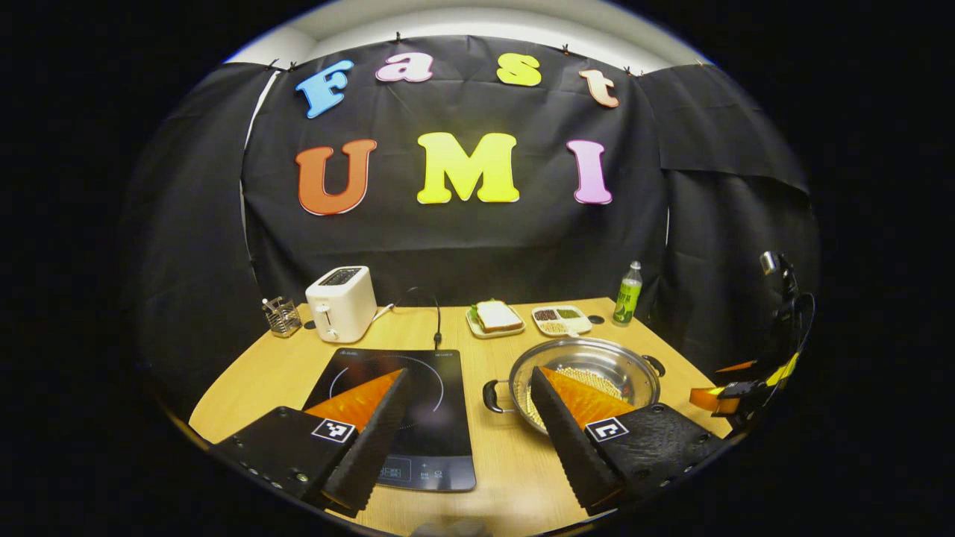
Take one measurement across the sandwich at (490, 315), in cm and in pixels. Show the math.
Real size ≈ 10.8 cm
Edges: (475, 317), (514, 312)
Size in pixels = √((514 - 475)² + (317 - 312)²) = 39 px
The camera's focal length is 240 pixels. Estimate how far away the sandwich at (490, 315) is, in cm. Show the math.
Distance from the camera = focal length × real size / size in pixels = 240 × 10.8 / 39 = 66.5 cm
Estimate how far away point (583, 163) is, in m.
0.735
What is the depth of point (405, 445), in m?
0.226
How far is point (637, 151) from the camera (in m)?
0.710
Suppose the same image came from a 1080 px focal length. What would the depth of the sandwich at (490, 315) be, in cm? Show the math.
Distance from the camera = focal length × real size / size in pixels = 1080 × 10.8 / 39 = 299.1 cm
